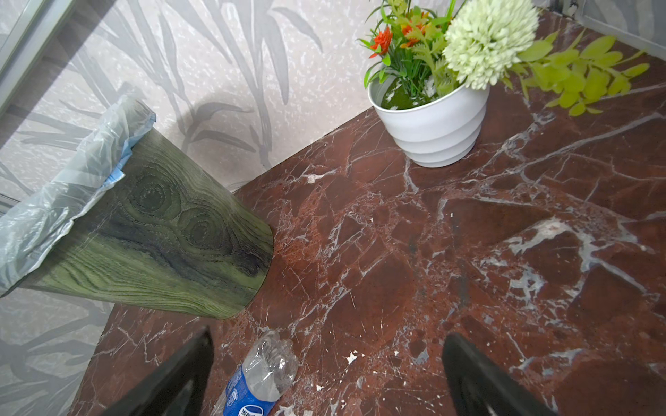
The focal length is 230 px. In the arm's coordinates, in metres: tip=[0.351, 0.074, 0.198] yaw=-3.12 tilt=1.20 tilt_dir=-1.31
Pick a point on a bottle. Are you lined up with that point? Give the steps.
Bottle: at (262, 379)
Going straight down, the gripper lands at: (427, 378)
Gap right in the picture ≈ -0.165 m
Gap up in the picture ≈ 0.006 m
Picture right, in the arm's axes = (cos(yaw), sin(yaw)) = (cos(-3.12), sin(-3.12)) = (-1.000, -0.022)
Picture up, in the arm's axes = (-sin(yaw), cos(yaw)) = (0.022, -1.000)
Move = gap right × picture right + gap up × picture up = -0.165 × (-1.000, -0.022) + 0.006 × (0.022, -1.000) = (0.165, -0.002) m
Target = tip + move = (0.351, 0.074) + (0.165, -0.002) = (0.516, 0.072) m
Distance to move = √(0.165² + (-0.002)²) = 0.165 m
Lined up (within 0.02 m)? 0.165 ≥ 0.02, so no
